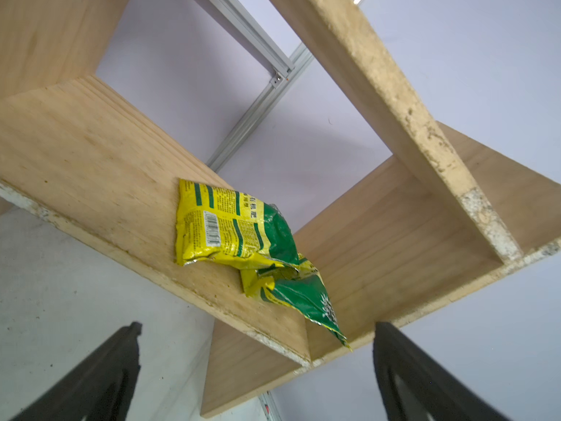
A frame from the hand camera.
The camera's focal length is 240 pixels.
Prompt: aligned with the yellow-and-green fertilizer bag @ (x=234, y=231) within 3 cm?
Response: no

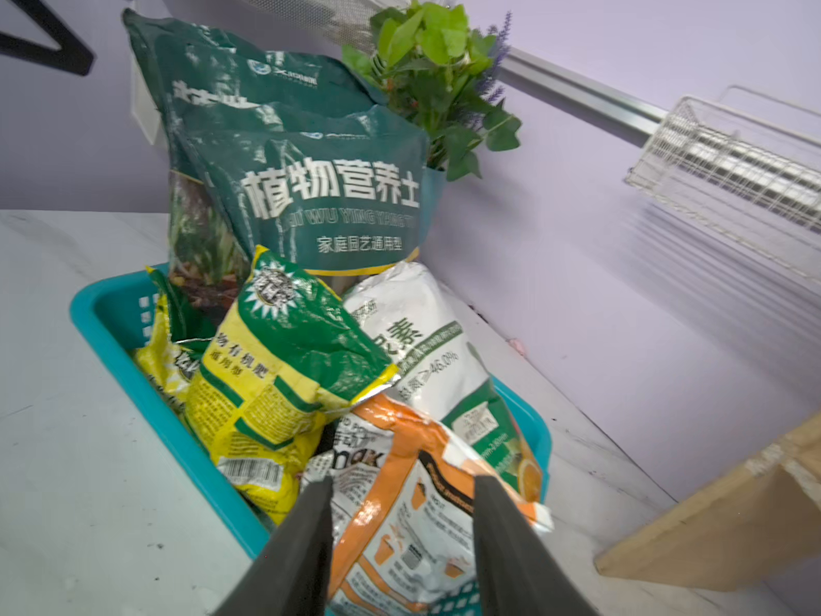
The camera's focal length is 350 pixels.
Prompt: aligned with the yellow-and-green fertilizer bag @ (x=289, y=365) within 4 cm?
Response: no

